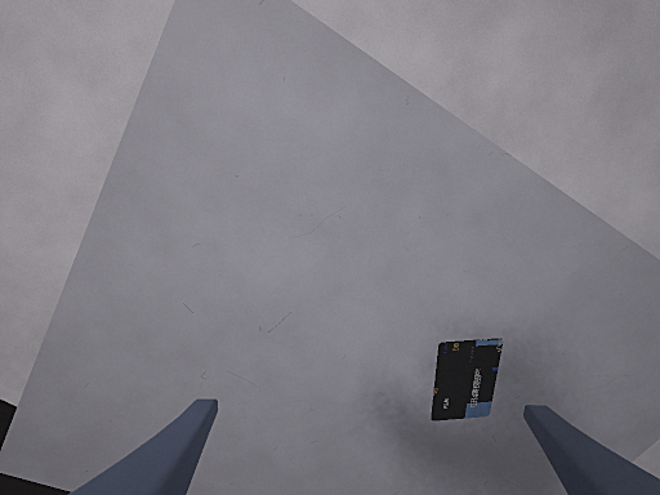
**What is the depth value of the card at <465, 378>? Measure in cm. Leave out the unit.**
31.8

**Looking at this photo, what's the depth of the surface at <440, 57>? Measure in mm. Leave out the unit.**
222

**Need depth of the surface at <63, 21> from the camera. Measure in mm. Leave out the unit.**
201

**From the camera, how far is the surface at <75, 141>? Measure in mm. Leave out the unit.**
225

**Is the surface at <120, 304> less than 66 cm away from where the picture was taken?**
yes

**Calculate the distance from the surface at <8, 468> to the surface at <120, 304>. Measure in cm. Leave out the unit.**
20.3

